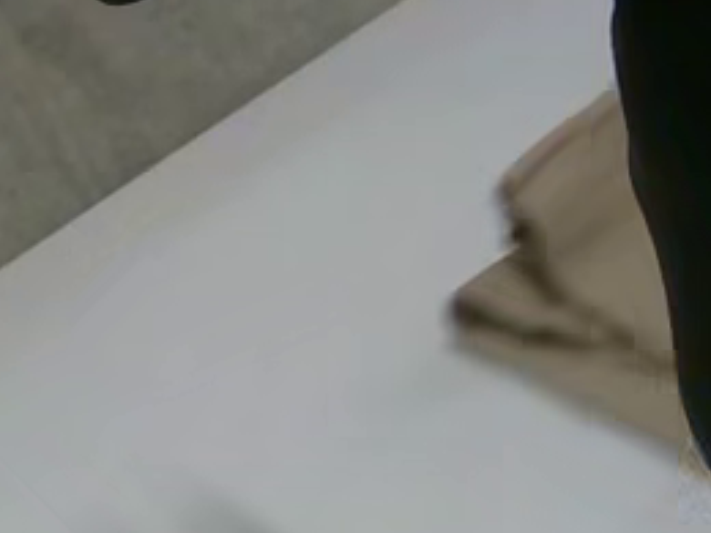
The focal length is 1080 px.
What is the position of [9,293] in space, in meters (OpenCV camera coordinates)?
(-0.212, 0.015, 0.642)

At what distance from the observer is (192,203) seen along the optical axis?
64.0 centimetres

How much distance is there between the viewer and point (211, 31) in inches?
29.84

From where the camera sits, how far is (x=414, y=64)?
2.269 feet

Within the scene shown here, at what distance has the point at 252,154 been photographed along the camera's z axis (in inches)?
26.53

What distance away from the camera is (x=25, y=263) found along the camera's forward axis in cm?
68.0

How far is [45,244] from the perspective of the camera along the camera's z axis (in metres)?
0.701

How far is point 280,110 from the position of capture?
0.726 metres

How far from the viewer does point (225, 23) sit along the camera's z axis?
763 millimetres

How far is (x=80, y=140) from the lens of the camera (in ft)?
2.359
